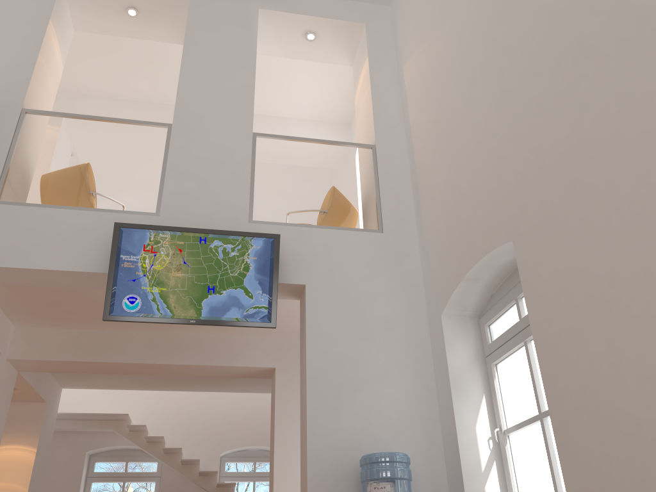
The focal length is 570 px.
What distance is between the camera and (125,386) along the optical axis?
9154 mm

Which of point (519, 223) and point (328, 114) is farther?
point (328, 114)

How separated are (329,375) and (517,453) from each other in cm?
158

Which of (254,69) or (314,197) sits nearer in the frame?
(314,197)

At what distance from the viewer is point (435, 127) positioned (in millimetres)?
5310

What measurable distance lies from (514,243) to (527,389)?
5.22 ft

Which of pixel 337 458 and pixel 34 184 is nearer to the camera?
pixel 337 458

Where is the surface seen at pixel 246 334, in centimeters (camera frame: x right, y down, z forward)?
(-104, 113, 727)

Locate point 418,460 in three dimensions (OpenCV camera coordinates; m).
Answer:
(0.72, 1.71, 4.52)

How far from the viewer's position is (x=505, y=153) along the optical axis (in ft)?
12.9

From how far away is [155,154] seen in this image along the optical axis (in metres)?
5.50

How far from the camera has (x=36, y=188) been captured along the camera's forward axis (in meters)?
5.08

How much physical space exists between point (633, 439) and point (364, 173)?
151 inches

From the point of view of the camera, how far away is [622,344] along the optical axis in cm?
265

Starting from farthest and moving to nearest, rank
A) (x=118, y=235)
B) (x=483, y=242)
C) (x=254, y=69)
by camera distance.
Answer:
(x=254, y=69) > (x=118, y=235) > (x=483, y=242)

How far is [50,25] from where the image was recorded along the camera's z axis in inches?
240

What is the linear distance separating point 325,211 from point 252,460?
6831mm

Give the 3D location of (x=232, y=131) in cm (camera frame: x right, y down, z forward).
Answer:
(-98, -116, 578)

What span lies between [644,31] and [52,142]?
4.88 metres

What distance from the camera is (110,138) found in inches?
216

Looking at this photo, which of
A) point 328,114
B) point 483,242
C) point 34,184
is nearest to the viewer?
point 483,242

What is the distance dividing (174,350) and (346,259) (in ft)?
9.70

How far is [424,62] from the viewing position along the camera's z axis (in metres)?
5.75
